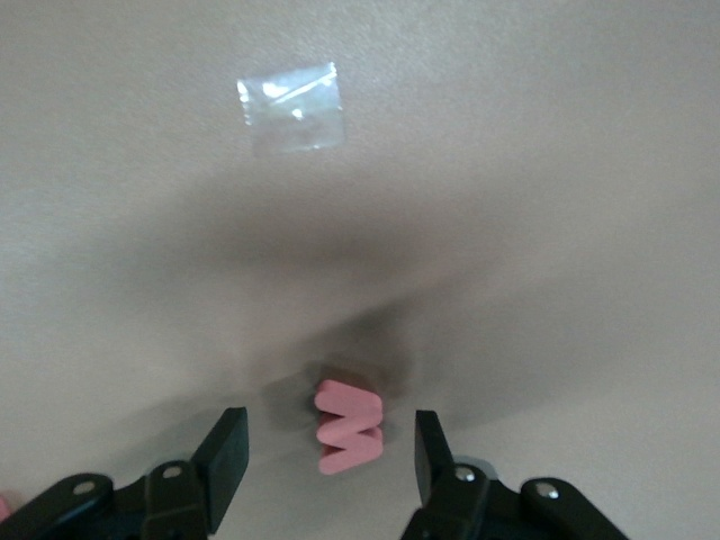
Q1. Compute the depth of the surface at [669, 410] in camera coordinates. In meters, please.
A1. 0.168

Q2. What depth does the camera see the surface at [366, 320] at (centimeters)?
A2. 15.6

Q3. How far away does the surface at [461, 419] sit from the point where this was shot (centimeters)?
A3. 16.8

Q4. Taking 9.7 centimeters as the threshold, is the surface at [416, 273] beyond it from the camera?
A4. yes

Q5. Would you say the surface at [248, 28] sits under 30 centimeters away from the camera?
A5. yes

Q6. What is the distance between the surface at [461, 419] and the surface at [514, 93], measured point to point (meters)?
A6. 0.118

